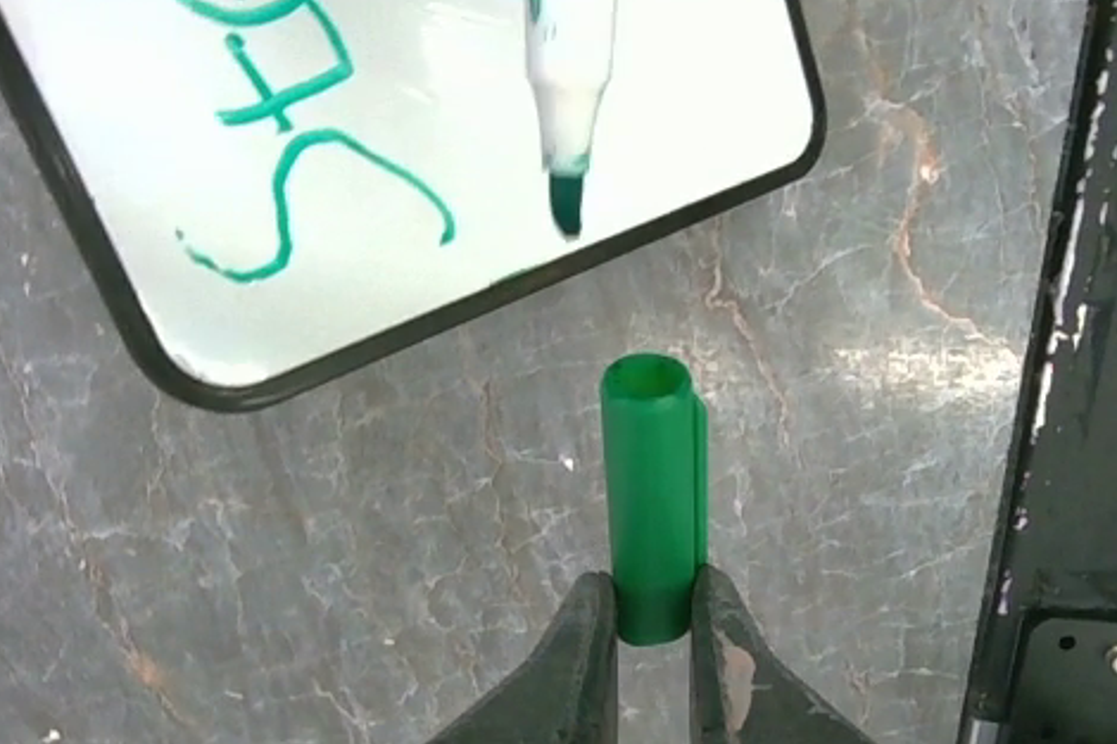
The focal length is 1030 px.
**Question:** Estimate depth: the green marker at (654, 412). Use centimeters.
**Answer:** 11.9 cm

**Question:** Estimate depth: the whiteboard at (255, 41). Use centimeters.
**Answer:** 21.5 cm

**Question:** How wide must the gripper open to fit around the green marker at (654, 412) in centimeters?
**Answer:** 1.2 cm

